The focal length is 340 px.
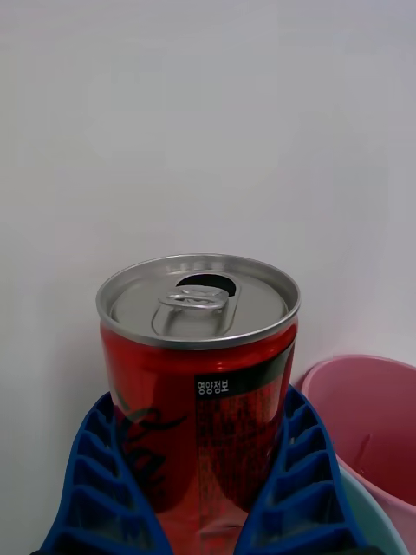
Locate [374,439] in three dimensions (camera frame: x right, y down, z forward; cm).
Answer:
(18.6, 17.7, 37.4)

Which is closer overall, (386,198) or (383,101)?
(383,101)

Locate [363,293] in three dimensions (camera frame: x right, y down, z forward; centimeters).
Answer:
(15.4, 1.4, 33.3)

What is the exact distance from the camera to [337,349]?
1.146 ft

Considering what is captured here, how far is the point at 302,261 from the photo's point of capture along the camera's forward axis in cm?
26.0

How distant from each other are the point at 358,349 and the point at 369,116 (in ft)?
0.787

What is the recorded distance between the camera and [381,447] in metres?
0.371

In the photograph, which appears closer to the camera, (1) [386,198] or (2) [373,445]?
(1) [386,198]

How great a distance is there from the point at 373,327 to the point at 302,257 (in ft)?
0.581

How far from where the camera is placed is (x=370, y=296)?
0.343 m

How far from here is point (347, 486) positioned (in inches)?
9.04

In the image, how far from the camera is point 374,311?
1.187 feet

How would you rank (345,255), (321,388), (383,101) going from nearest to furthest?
(383,101) < (345,255) < (321,388)

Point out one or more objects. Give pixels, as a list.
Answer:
- aluminum can (199, 408)

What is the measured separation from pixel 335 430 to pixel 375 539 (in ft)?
0.550

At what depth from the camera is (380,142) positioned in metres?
0.254

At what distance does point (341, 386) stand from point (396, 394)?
5.7 centimetres

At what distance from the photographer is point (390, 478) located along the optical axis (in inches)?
14.28
